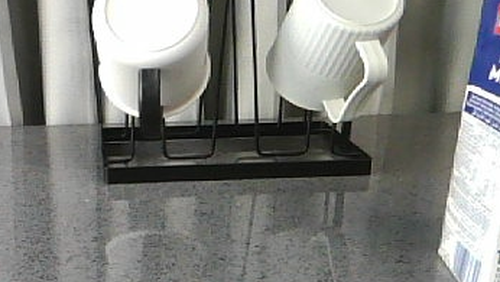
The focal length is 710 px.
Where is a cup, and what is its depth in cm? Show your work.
Location: (327, 58)
Edges: (290, 10), (386, 59)
Apparent span = √((386 − 290)² + (59 − 10)²) = 108 px
Real span ≈ 8.4 cm
Distance = focal length × real span / apparent span = 710 × 8.4 / 108 = 55.2 cm
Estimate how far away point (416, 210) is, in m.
0.515
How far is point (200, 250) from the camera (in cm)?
45.9
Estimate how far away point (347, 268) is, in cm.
43.1
